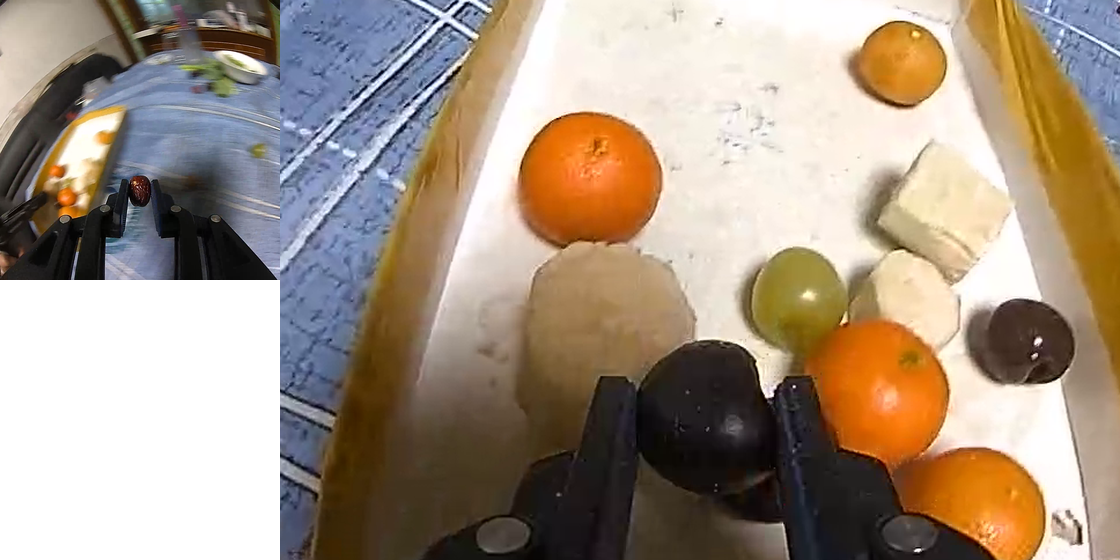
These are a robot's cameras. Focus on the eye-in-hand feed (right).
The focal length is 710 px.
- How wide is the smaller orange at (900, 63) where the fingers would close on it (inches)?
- 1.3 inches
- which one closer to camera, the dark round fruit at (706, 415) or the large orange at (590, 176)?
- the dark round fruit
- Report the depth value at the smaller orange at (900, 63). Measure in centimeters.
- 25.0 centimeters
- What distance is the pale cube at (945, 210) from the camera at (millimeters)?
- 195 millimeters
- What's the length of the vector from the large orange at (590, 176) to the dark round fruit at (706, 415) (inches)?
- 2.9 inches
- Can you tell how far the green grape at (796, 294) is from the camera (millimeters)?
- 172 millimeters
